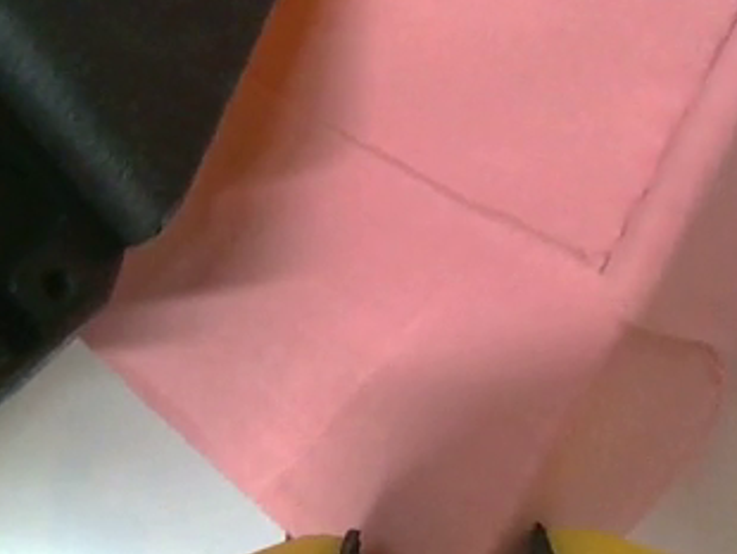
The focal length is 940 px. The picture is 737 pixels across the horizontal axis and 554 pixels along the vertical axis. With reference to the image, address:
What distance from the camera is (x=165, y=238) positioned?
0.122 m

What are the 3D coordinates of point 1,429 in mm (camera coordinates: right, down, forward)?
(-82, 34, 217)

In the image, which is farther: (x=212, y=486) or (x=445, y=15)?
(x=212, y=486)

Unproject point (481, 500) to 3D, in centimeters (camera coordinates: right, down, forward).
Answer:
(1.1, 2.1, 8.9)

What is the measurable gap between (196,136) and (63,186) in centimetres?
1.3

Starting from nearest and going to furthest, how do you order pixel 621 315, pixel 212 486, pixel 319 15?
pixel 621 315, pixel 319 15, pixel 212 486

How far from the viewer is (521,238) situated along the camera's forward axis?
0.290 feet

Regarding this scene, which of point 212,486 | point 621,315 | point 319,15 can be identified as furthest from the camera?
point 212,486

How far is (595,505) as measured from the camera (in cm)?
10.0

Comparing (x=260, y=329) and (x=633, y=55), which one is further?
(x=260, y=329)

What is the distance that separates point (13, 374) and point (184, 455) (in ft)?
0.312

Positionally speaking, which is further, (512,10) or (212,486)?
(212,486)

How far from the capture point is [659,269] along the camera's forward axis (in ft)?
0.269

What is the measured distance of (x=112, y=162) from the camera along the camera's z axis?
87 mm

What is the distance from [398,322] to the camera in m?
0.096

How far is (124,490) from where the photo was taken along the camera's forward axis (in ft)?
0.610

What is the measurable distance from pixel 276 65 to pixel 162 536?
102mm

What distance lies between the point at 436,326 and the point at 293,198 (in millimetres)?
25

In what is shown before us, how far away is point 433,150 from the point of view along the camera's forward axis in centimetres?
9.6

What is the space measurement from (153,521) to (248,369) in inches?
3.27

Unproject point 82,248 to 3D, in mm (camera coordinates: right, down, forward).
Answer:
(-27, -3, 89)

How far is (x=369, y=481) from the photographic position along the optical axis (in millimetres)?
97

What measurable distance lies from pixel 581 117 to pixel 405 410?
3.4 centimetres
